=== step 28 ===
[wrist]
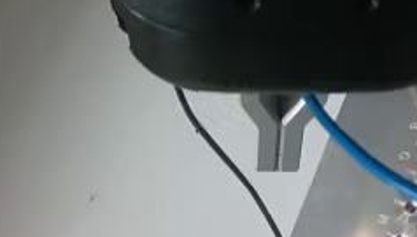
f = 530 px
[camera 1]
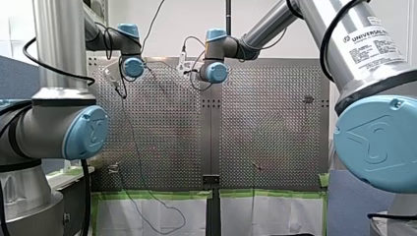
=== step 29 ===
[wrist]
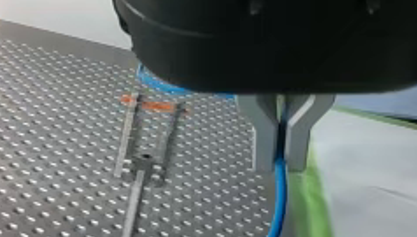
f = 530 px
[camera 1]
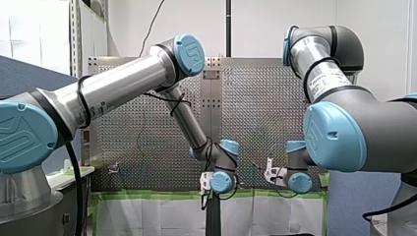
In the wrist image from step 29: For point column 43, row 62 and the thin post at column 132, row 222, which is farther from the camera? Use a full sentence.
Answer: As for point column 43, row 62 and the thin post at column 132, row 222, the farther away is point column 43, row 62.
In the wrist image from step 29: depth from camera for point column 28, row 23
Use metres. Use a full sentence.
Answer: Point column 28, row 23 has a depth from the camera of 1.24 meters.
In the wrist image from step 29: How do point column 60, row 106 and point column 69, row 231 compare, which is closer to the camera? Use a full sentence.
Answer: Of point column 60, row 106 and point column 69, row 231, the camera is closer to point column 69, row 231.
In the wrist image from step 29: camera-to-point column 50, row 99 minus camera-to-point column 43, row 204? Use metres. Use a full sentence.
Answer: The range offset of point column 50, row 99 beyond point column 43, row 204 is 0.16 meters.
